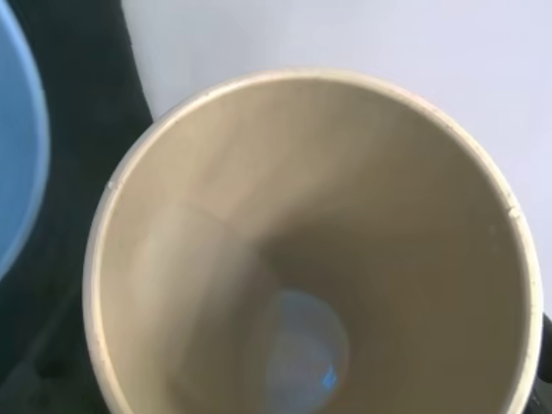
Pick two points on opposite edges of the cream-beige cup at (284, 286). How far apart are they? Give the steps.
True span ~ 7.2 cm
Endpoints: (85, 286), (540, 286)
Span in the image = 540 - 85 = 455 px
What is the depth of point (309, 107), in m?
0.088
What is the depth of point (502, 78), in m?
0.260
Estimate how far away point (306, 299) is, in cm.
14.5
